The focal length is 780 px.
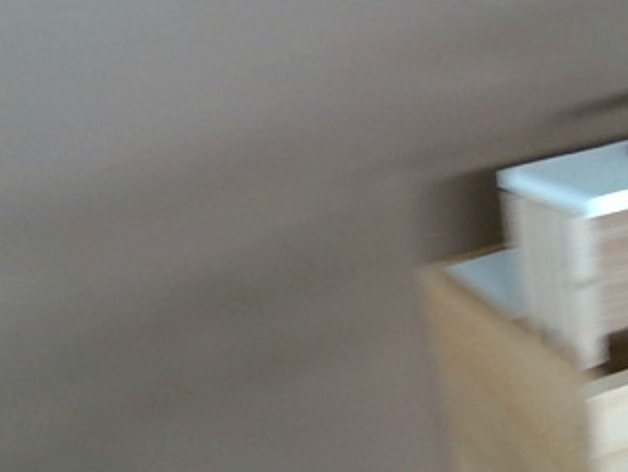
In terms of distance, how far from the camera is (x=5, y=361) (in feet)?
1.530

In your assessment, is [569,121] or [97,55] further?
[569,121]

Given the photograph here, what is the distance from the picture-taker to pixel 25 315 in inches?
18.25

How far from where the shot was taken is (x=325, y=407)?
53.2 cm

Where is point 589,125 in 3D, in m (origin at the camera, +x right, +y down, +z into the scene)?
(0.190, -0.076, 0.538)

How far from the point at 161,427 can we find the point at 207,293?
3.76 inches

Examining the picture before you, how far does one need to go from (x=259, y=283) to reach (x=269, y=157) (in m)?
0.081

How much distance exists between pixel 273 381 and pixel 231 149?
15.8cm

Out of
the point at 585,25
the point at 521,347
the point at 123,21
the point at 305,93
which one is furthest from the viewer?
the point at 585,25

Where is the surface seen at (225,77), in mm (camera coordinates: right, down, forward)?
(-53, -94, 462)

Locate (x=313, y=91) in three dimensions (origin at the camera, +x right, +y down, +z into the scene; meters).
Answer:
(-0.001, -0.088, 0.478)

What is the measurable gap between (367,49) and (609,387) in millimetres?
248

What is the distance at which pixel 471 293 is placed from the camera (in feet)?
1.602

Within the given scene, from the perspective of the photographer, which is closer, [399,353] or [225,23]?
[225,23]

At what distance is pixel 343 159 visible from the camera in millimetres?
494

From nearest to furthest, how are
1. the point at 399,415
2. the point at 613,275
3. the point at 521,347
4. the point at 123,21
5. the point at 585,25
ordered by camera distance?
the point at 613,275
the point at 521,347
the point at 123,21
the point at 585,25
the point at 399,415

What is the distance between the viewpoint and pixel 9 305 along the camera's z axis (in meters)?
0.460

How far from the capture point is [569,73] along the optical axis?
20.53 inches

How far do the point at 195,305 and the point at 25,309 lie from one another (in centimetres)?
10.2

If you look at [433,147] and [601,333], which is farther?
[433,147]

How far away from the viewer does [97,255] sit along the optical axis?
467 mm

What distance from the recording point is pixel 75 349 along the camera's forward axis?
1.562 ft

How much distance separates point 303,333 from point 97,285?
0.137 metres
